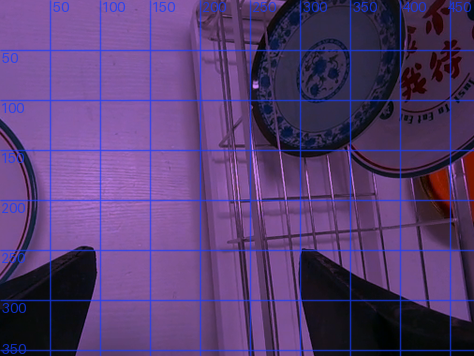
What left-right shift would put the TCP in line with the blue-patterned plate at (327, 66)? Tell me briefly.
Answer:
Estimate: 4.2 in right.
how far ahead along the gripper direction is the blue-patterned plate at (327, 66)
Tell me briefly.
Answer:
8.7 in forward.
